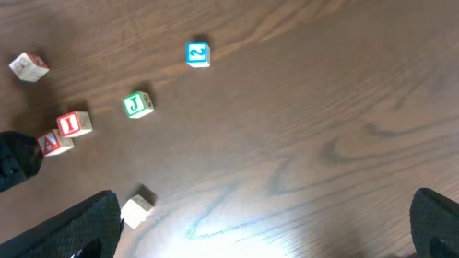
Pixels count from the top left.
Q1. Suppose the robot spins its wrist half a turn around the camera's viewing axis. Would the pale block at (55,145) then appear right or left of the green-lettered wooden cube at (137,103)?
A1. right

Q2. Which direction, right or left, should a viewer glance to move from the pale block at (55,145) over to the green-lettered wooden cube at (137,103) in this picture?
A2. right

